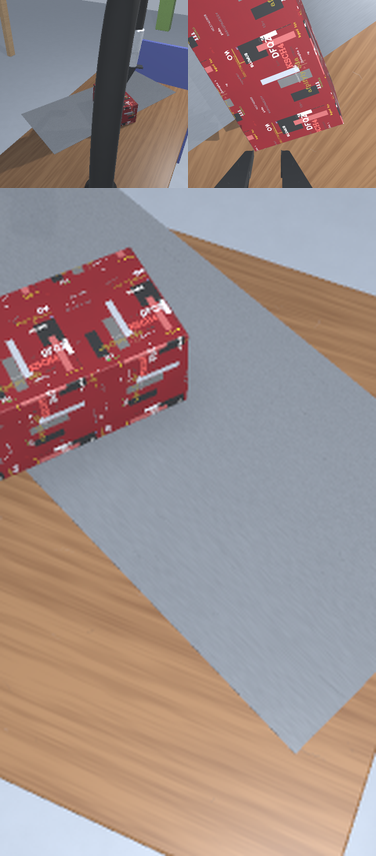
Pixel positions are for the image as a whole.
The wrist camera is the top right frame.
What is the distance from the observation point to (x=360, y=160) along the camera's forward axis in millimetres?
358

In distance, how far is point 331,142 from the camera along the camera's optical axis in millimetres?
347

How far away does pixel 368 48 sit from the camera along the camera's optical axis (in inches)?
11.03

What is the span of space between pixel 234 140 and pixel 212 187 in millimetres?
114

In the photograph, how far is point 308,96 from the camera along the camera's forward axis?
21.9 centimetres

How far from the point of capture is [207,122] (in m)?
0.349

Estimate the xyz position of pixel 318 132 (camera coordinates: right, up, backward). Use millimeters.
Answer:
(54, -57, -342)

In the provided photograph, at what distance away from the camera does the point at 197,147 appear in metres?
0.374

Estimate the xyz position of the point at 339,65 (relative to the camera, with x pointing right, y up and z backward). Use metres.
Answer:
(0.072, 0.036, -0.293)

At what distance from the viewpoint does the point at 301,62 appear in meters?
0.205

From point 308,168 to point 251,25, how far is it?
0.260 meters

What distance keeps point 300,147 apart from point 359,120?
0.320 ft

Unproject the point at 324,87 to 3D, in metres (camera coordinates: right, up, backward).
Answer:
(0.039, 0.006, -0.213)

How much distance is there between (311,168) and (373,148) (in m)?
0.101

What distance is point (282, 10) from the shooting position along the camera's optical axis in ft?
0.613

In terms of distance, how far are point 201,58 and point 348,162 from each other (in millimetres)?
269

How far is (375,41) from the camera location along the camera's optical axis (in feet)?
0.905
